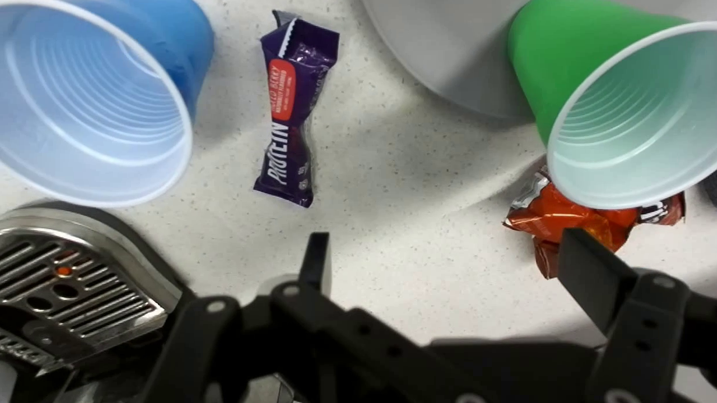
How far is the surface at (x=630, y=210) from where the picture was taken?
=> I'd estimate 28.1 centimetres.
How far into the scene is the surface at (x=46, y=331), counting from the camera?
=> Roughly 38.6 centimetres from the viewpoint.
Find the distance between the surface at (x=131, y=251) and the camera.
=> 34.6 centimetres, roughly.
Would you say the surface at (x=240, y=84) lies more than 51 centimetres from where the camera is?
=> No
